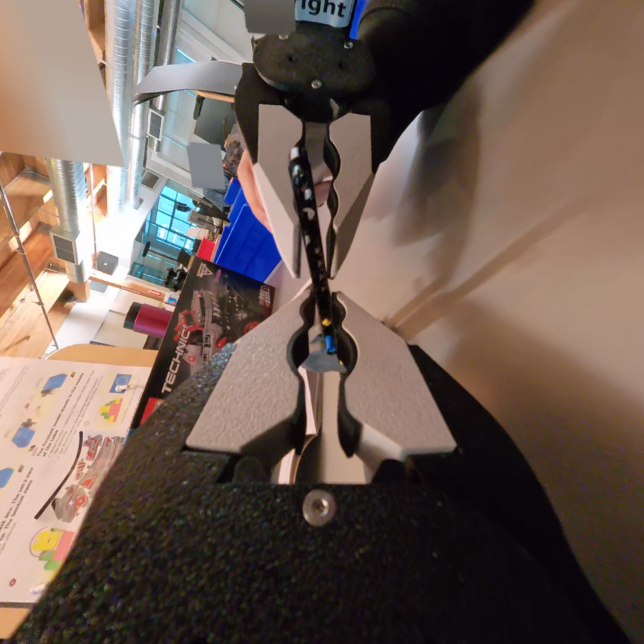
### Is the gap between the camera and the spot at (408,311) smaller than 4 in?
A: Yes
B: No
B

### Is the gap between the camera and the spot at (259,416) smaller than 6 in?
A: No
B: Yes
B

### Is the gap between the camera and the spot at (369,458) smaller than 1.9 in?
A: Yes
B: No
B

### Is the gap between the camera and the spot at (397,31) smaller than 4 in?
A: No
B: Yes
A

